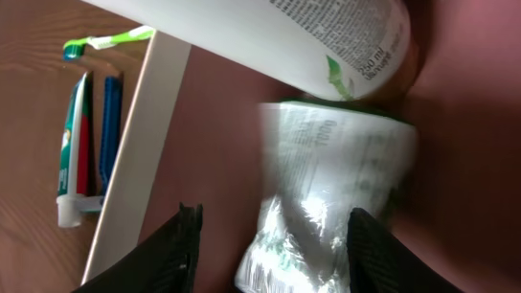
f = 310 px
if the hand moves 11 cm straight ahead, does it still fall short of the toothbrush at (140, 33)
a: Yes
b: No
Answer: a
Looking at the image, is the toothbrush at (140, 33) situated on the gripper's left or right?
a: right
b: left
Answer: b
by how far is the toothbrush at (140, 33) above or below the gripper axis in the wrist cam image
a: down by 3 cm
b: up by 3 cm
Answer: b
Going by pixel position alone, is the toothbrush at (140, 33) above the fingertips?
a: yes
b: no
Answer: a
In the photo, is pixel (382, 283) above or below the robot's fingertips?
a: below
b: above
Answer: a
